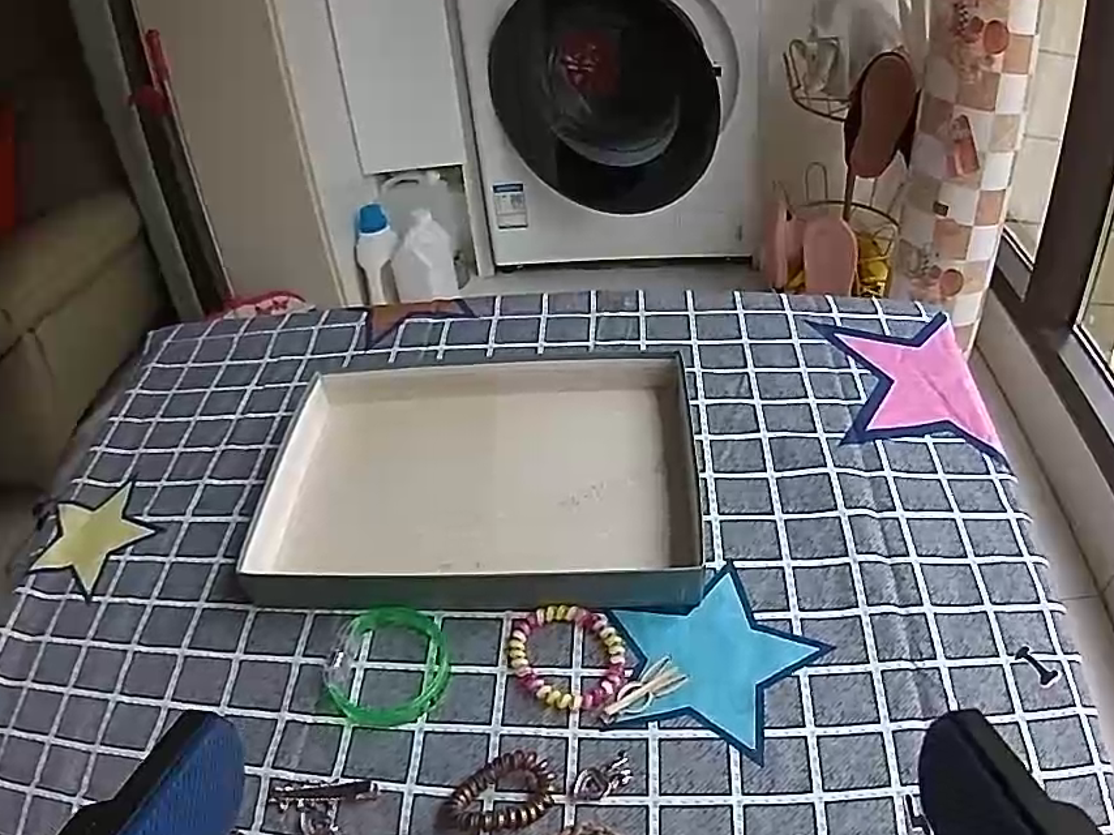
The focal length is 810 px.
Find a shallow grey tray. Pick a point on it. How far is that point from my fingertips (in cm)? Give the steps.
Where the fingertips would meet: at (583, 711), depth ≈ 12.9 cm
Shallow grey tray: at (508, 479), depth ≈ 55.4 cm
Forward = object depth - fingertip depth = 55.4 - 12.9 = 42.5 cm
Right of the fingertips ≈ -4.8 cm
Down from the fingertips ≈ -4.4 cm
Straight-line distance = √(forward² + right² + down²) = √(42.5² + (-4.8)² + (-4.4)²) = 43.0 cm
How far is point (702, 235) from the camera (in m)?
1.68
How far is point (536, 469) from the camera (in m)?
0.56
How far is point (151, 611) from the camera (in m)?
0.50
